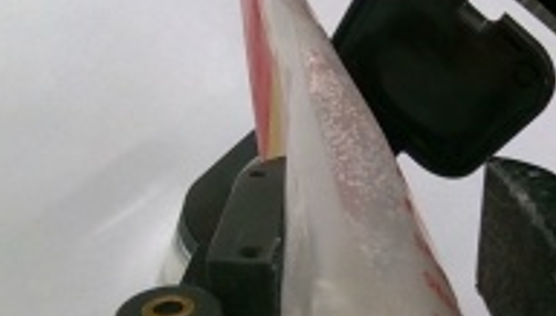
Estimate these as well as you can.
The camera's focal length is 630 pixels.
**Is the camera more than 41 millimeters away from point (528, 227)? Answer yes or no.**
yes

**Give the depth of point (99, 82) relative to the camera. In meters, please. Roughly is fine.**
0.33 meters

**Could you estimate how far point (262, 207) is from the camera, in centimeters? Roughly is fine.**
9 centimeters

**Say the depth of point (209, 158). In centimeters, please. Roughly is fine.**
32 centimeters

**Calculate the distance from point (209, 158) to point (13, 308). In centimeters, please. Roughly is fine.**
11 centimeters

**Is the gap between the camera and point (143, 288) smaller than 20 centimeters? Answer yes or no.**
no

